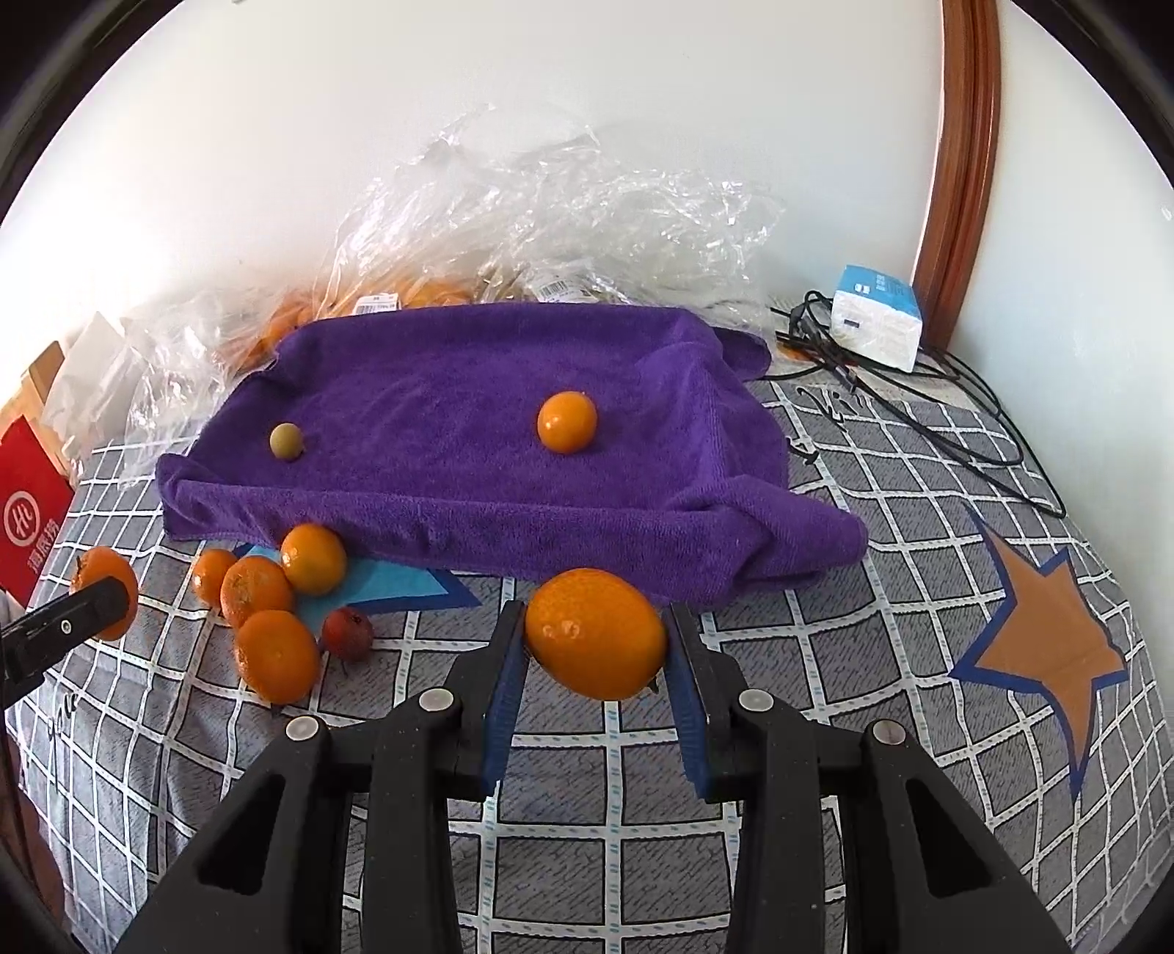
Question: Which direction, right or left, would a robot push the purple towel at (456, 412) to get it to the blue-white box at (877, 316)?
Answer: Right.

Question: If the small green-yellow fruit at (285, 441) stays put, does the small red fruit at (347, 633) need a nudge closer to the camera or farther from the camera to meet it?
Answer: Farther.

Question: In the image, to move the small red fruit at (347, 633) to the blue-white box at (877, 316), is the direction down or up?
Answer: Up.

